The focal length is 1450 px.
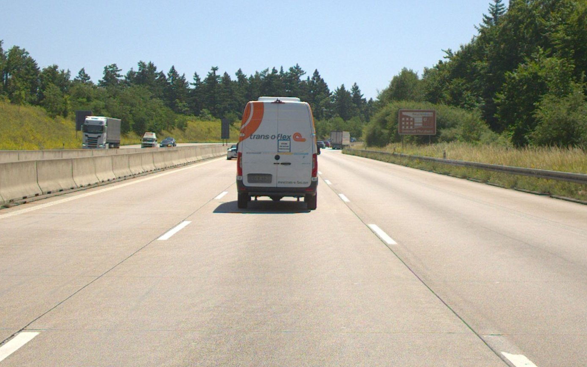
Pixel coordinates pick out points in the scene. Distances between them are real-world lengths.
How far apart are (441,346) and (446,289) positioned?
15.9ft

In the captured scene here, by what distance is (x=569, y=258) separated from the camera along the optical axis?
2096cm

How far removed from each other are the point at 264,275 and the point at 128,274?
5.34 feet

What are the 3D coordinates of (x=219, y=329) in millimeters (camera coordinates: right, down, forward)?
(-620, 1221, 12239)

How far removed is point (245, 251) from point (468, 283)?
16.5 ft

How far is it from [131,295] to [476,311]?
350 cm

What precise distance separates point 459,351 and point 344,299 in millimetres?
3760

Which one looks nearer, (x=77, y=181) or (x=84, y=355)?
(x=84, y=355)

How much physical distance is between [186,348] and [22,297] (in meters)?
3.94

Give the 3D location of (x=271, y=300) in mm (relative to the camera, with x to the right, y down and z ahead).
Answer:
(-227, 1168, 14686)

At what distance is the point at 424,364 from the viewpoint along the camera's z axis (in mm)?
10456

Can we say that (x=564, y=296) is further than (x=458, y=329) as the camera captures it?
Yes

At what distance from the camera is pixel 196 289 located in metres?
15.6

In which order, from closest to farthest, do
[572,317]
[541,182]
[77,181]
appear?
[572,317]
[77,181]
[541,182]

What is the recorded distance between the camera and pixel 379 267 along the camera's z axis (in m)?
18.9

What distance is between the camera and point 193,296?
14.9 meters

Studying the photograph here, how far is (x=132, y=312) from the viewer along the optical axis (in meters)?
13.4

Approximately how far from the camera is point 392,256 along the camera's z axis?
20.9 m

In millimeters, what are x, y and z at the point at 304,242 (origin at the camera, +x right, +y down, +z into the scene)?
(181, 947, 23595)

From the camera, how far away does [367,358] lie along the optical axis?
419 inches

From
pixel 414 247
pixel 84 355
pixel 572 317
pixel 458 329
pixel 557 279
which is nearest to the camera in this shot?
pixel 84 355

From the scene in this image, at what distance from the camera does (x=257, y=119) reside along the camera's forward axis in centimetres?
3324

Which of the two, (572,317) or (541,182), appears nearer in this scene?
(572,317)
